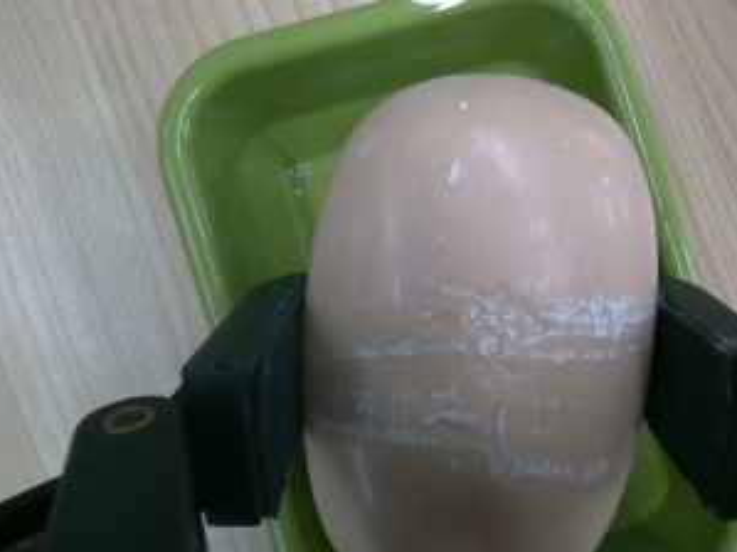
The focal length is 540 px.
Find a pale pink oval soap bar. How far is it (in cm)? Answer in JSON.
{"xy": [481, 284], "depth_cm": 7.6}
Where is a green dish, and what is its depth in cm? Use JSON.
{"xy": [269, 104], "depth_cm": 11.4}
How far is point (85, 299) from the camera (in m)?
0.131
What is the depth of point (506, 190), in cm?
7.7
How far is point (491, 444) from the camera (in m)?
0.078
